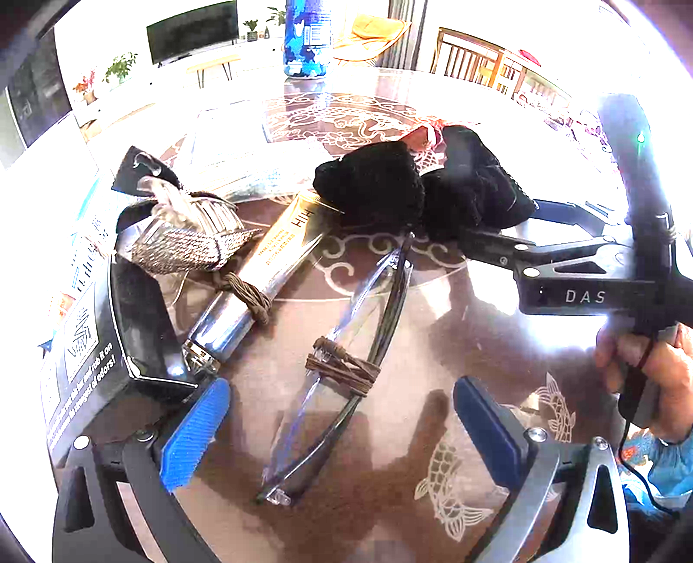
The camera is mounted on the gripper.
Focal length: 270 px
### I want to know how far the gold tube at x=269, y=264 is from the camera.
131 mm

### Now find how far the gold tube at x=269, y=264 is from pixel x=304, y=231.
28 mm

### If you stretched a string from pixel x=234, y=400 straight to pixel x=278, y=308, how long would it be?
51 mm

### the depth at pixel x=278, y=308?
135 mm

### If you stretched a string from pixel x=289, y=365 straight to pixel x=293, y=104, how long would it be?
313 mm

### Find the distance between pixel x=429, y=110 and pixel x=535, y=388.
361 mm

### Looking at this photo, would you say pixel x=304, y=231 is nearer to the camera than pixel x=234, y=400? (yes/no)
no

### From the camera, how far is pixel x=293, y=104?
267 mm

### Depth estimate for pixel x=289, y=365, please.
122 mm

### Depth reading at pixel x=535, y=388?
122 mm

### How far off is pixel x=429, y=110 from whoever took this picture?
292 mm

